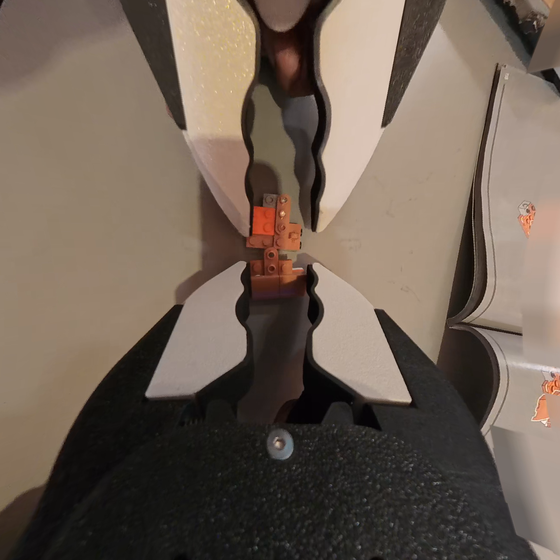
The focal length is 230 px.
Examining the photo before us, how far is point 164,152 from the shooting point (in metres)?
0.139

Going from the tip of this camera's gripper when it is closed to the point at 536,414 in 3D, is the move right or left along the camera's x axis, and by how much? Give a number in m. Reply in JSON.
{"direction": "right", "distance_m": 0.148}

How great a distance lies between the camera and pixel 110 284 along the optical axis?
13.7 centimetres

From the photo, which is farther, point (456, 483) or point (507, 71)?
point (507, 71)

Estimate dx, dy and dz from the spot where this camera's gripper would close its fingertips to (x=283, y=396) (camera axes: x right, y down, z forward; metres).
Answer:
(0.003, 0.085, 0.009)

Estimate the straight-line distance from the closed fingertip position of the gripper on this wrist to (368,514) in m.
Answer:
0.116

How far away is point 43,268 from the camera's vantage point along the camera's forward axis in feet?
0.432

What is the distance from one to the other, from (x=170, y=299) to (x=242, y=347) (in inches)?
3.37

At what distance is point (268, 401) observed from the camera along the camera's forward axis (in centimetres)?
15.3

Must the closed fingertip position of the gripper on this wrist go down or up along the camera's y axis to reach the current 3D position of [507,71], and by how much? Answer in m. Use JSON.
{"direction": "up", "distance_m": 0.138}

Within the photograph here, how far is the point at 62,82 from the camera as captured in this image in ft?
0.427

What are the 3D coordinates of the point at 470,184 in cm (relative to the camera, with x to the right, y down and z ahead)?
(13.6, -6.9, 16.8)

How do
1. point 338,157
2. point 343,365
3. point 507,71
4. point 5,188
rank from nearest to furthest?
point 343,365 < point 338,157 < point 5,188 < point 507,71

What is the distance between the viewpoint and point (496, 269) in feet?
0.489

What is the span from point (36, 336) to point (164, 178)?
0.376ft

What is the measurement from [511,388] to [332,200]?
144mm

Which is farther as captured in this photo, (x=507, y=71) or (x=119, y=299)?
(x=507, y=71)

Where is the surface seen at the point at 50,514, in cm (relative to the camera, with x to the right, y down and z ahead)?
(-4.2, 4.3, 4.3)

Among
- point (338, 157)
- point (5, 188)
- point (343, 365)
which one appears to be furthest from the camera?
point (5, 188)

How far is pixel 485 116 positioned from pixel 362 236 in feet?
0.417

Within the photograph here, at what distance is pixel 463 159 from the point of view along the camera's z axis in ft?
0.547

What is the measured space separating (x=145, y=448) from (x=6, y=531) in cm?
18.5

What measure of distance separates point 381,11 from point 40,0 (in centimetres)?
18.3

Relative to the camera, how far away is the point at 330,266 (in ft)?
0.512

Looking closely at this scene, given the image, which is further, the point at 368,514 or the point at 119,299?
the point at 119,299

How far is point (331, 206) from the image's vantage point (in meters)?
0.117

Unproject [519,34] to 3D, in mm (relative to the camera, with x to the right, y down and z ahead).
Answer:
(172, -177, 169)
